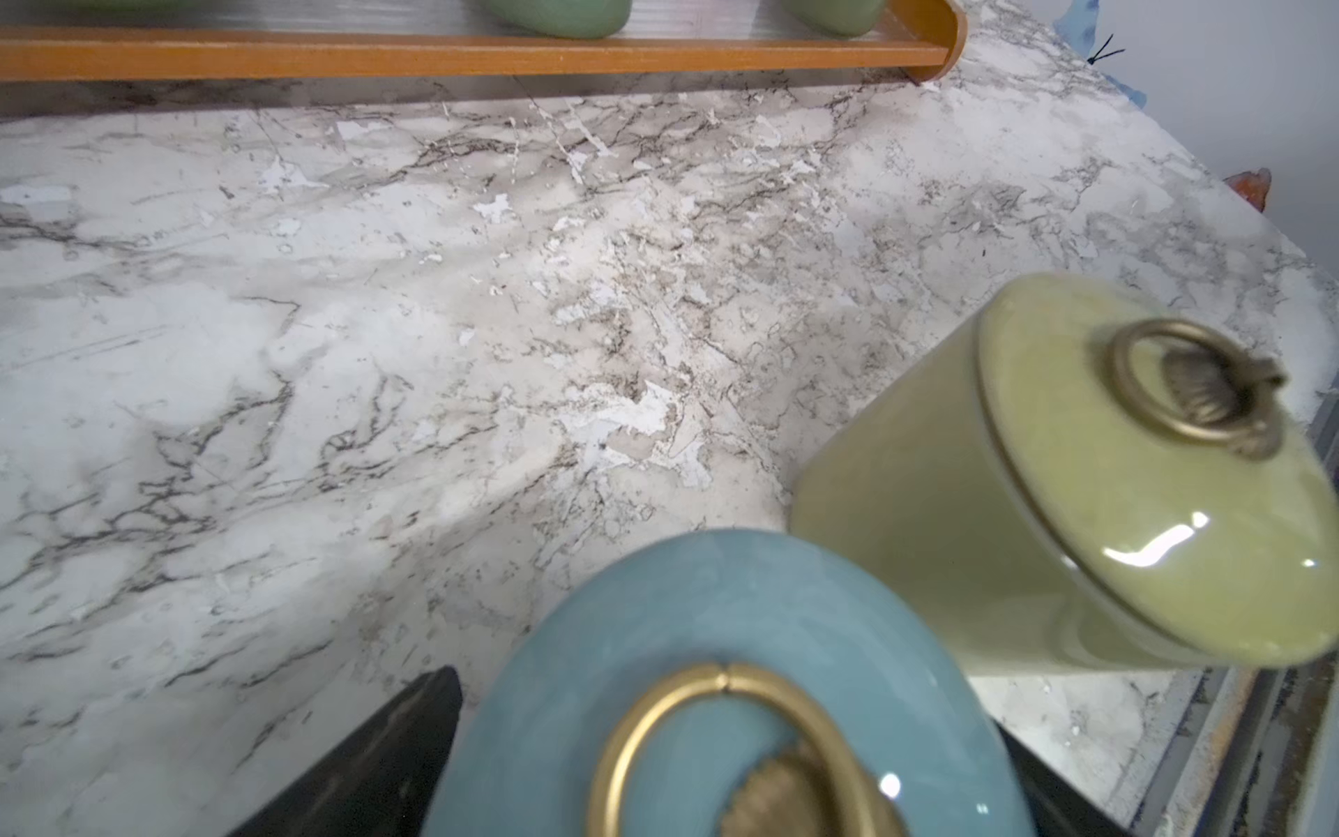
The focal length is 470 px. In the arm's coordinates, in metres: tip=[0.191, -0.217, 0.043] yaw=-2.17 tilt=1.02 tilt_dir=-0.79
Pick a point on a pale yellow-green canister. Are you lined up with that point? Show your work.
Pale yellow-green canister: at (1076, 486)
Where the gripper would land if lowered vertically: (640, 697)
Gap right in the image ~ 0.052 m
Gap up in the image ~ 0.025 m
Image right, in the arm's axes = (cos(yaw), sin(yaw)) = (cos(-2.17), sin(-2.17)) = (-0.564, -0.826)
Image up, in the arm's axes = (-sin(yaw), cos(yaw)) = (0.826, -0.564)
Move = gap right * image right + gap up * image up = 0.052 * (-0.564, -0.826) + 0.025 * (0.826, -0.564) = (-0.009, -0.057) m
Target = tip + move = (0.191, -0.217) + (-0.009, -0.057) = (0.182, -0.274) m
Length of the move = sqrt((-0.009)**2 + (-0.057)**2) = 0.058 m
Lined up (within 0.02 m)? 0.058 >= 0.02, so no
